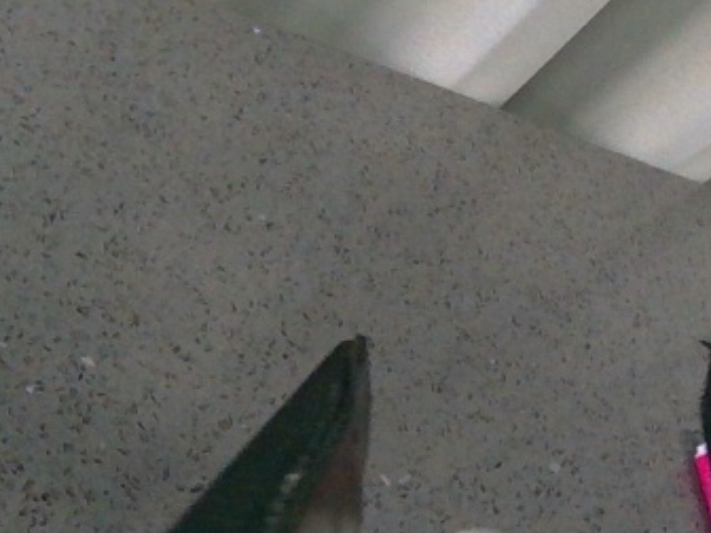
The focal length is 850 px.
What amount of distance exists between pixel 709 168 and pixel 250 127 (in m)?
0.292

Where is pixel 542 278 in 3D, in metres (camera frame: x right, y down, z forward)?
(0.083, 0.005, 0.368)

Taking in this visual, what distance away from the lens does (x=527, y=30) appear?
14.34 inches

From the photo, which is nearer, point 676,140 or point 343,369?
point 343,369

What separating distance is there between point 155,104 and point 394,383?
0.130 metres

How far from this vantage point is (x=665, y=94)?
1.416ft

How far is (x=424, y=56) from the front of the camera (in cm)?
38.9

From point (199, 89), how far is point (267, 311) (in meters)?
0.094

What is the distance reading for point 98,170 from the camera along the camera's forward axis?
281 mm

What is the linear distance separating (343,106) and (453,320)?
0.340 ft

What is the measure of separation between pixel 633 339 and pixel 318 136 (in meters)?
0.171

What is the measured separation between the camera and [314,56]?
1.204ft

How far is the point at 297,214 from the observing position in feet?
1.032

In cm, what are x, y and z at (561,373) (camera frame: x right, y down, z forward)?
(8.5, 4.4, 34.3)

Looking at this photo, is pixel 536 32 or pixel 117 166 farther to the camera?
pixel 536 32

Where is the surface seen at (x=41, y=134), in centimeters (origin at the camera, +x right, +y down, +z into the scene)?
(-9.9, -4.2, 27.7)

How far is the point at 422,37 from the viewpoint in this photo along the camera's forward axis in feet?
1.258

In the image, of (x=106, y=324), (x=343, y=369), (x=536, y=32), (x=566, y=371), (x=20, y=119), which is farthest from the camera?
(x=536, y=32)

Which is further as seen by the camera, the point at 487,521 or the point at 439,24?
the point at 439,24

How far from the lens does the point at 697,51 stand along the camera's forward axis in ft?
1.343

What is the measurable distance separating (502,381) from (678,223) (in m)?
0.193

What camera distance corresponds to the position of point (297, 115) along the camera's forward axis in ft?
1.123

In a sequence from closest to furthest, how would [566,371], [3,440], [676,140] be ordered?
[3,440] → [566,371] → [676,140]
